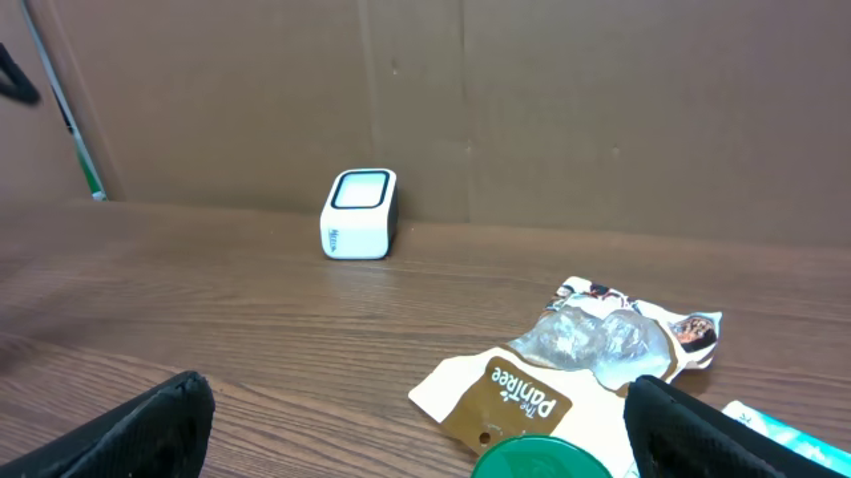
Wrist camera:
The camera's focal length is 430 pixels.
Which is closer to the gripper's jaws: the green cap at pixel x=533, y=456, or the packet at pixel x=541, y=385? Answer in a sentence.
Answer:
Of the two candidates, the green cap at pixel x=533, y=456 and the packet at pixel x=541, y=385, the one nearest the TCP is the green cap.
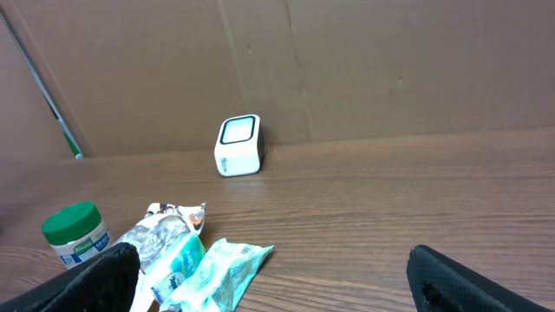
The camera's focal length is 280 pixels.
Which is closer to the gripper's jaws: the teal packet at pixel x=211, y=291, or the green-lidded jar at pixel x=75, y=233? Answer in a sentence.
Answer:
Of the two candidates, the teal packet at pixel x=211, y=291 and the green-lidded jar at pixel x=75, y=233, the one nearest the TCP is the teal packet.
